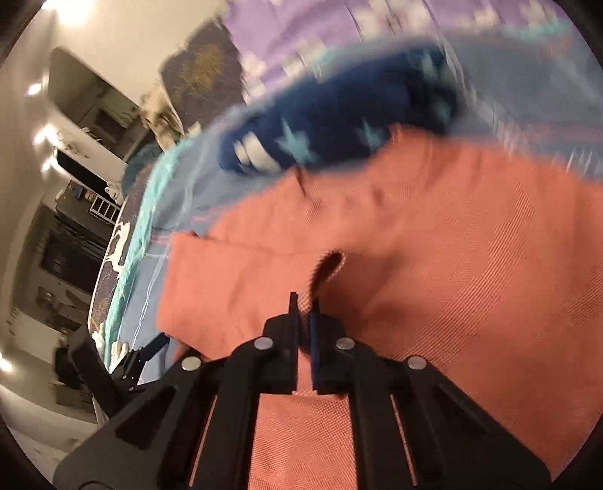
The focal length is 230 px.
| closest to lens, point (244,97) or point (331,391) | Point (331,391). |
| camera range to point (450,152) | 12.8 cm. |
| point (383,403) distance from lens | 5.0 cm. |
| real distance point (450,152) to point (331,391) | 15.7 cm. |
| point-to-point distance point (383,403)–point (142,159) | 129.4 cm. |
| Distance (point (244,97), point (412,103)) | 81.2 cm. |
